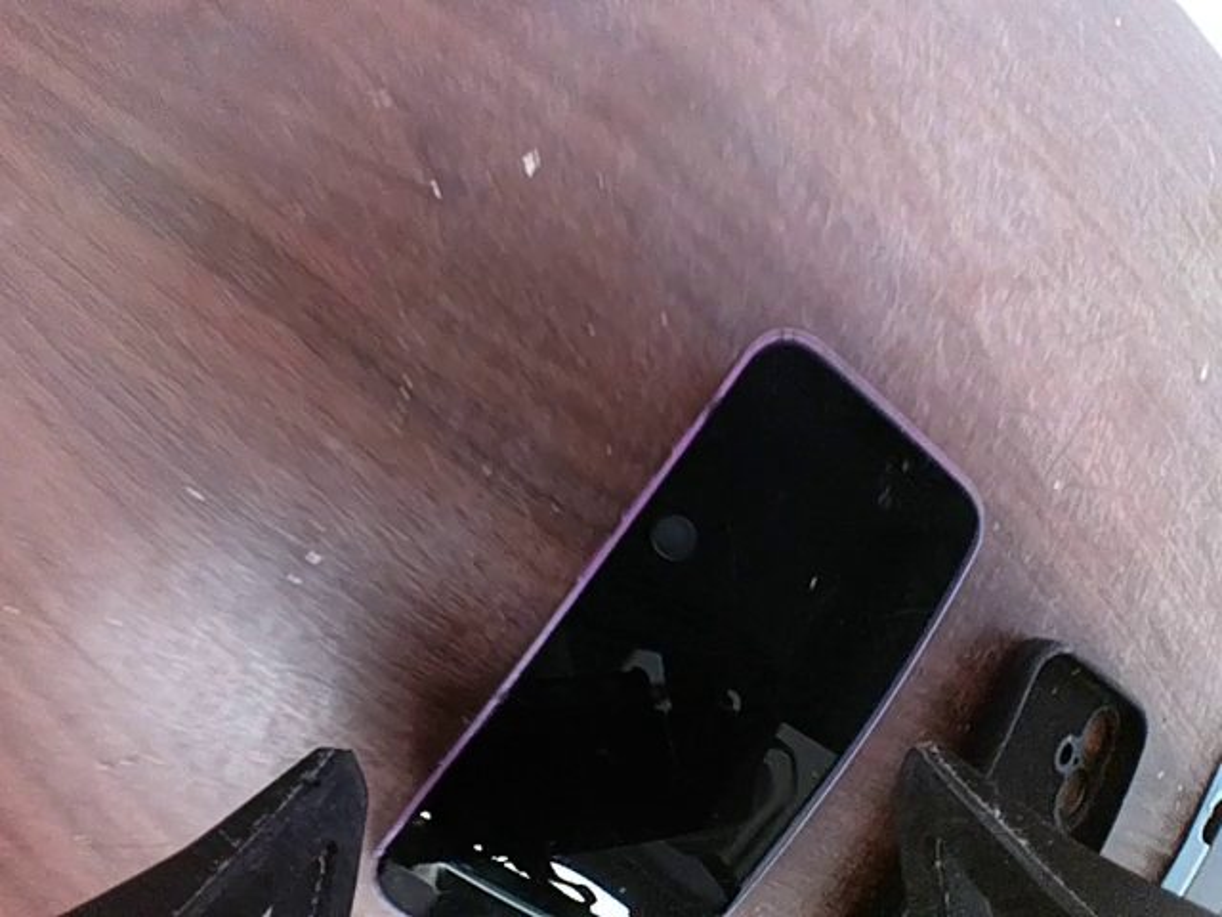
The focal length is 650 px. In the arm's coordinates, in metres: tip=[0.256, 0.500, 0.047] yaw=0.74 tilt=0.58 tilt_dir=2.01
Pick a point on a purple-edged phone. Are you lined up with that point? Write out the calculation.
Purple-edged phone: pixel (736, 639)
Spot straight below the gripper: (603, 748)
Error right in the picture ≈ 0.027 m
Error up in the picture ≈ 0.021 m
Picture right, in the arm's axes = (cos(yaw), sin(yaw)) = (cos(0.74), sin(0.74)) = (0.738, 0.674)
Picture up, in the arm's axes = (-sin(yaw), cos(yaw)) = (-0.674, 0.738)
Move = error right × picture right + error up × picture up = 0.027 × (0.738, 0.674) + 0.021 × (-0.674, 0.738) = (0.006, 0.034) m
Target = tip + move = (0.256, 0.500) + (0.006, 0.034) = (0.262, 0.534) m
Distance to move = √(0.006² + 0.034²) = 0.035 m
Lined up (within 0.02 m)? 0.035 ≥ 0.02, so no
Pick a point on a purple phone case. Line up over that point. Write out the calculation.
Purple phone case: pixel (791, 335)
Spot straight below the gripper: (603, 748)
Error right in the picture ≈ 0.044 m
Error up in the picture ≈ 0.086 m
Picture right, in the arm's axes = (cos(yaw), sin(yaw)) = (cos(0.74), sin(0.74)) = (0.738, 0.674)
Picture up, in the arm's axes = (-sin(yaw), cos(yaw)) = (-0.674, 0.738)
Move = error right × picture right + error up × picture up = 0.044 × (0.738, 0.674) + 0.086 × (-0.674, 0.738) = (-0.025, 0.093) m
Target = tip + move = (0.256, 0.500) + (-0.025, 0.093) = (0.231, 0.593) m
Distance to move = √((-0.025)² + 0.093²) = 0.096 m
Lined up before moving (within 0.02 m)? 0.096 ≥ 0.02, so no
